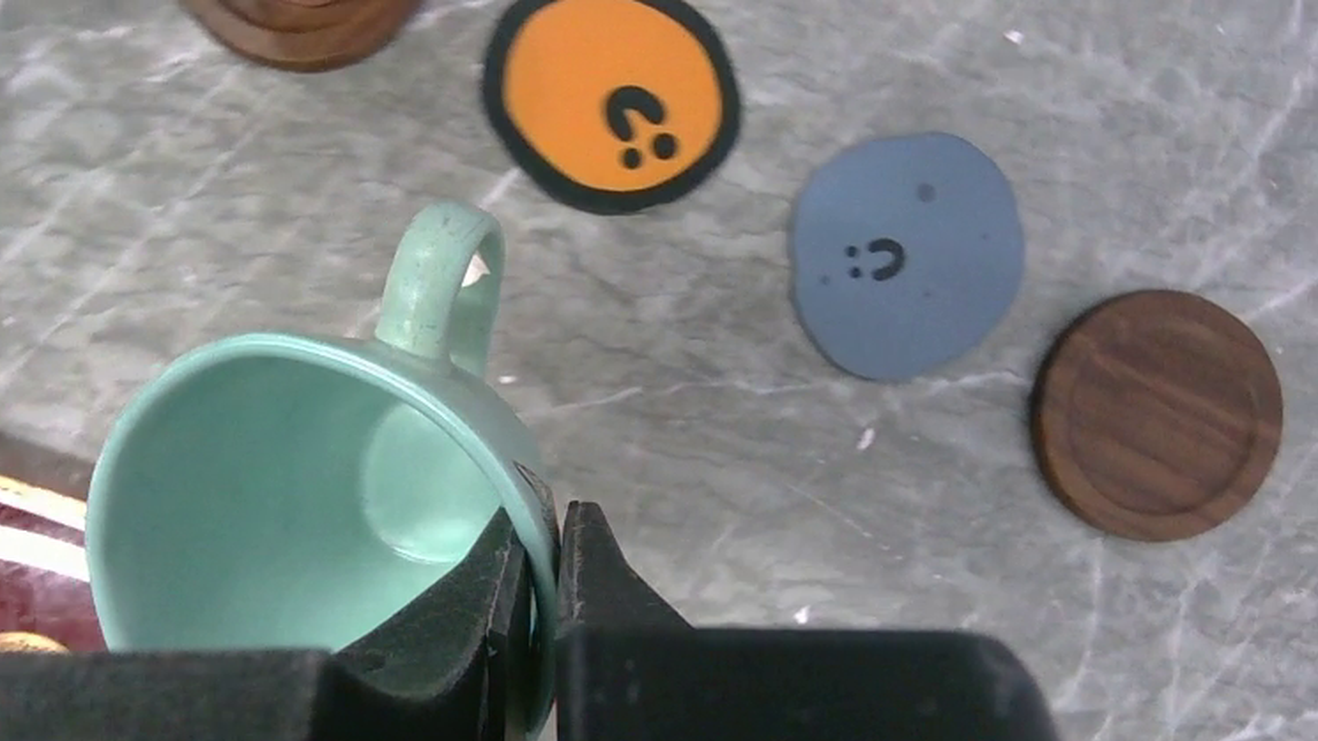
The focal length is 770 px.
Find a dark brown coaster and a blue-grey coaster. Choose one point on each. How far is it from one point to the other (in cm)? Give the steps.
Dark brown coaster: pixel (1157, 397), depth ~ 27.1 cm
Blue-grey coaster: pixel (906, 234), depth ~ 27.1 cm
Gap across the image ~ 10.7 cm
Depth gap = 27.1 - 27.1 = 0.0 cm
Straight-line distance = sqrt(gap across the image**2 + depth gap**2) = sqrt(10.7**2 + 0.0**2) = 10.7 cm
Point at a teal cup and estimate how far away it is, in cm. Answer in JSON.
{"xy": [314, 464], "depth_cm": 16.6}
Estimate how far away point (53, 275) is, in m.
0.264
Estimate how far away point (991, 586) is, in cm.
27.7
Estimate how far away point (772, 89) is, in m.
0.271
